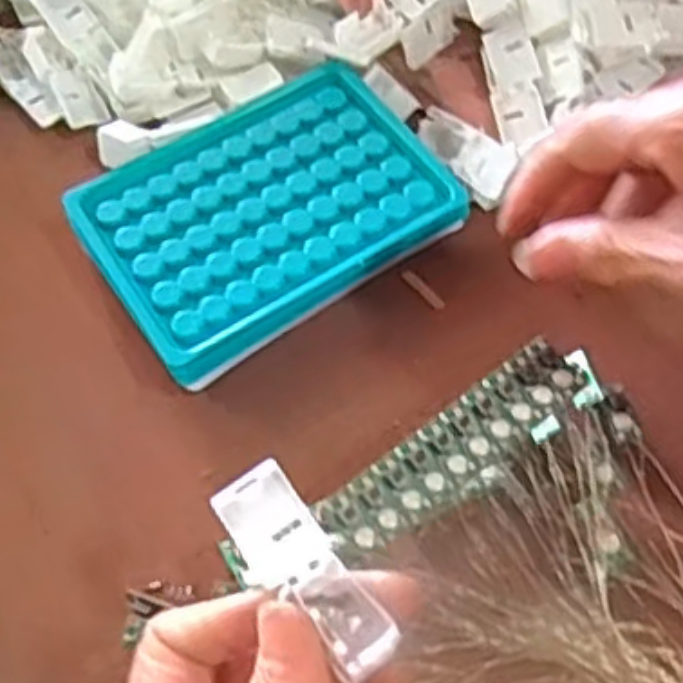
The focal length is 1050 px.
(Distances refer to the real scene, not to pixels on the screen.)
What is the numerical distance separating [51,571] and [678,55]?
1.064 ft

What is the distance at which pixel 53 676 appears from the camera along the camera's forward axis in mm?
339

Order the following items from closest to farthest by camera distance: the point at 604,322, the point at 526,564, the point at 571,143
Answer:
the point at 571,143
the point at 526,564
the point at 604,322

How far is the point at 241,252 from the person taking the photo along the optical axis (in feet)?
1.300

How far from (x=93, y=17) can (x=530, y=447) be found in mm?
276

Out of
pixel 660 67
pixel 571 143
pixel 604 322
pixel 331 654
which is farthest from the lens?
pixel 660 67

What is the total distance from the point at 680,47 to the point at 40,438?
0.305 meters

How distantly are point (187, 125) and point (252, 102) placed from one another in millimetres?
29

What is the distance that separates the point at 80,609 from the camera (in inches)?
13.80

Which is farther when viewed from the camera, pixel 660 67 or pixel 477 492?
pixel 660 67

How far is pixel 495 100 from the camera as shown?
17.01 inches

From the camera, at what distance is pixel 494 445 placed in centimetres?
33.2

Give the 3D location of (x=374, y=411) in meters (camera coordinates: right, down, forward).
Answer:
(0.012, 0.025, 0.384)

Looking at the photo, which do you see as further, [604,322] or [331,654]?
[604,322]

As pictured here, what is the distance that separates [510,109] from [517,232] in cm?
11.8

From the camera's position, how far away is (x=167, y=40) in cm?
44.3

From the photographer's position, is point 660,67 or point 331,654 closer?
point 331,654

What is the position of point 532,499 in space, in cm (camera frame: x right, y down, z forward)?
(5.9, 4.9, 33.0)

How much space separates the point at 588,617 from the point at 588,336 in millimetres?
109

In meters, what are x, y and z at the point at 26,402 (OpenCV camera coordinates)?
(-0.119, 0.023, 0.392)

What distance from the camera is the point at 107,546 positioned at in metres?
0.363

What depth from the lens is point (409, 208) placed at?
0.402m

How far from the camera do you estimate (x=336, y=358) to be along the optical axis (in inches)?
15.57
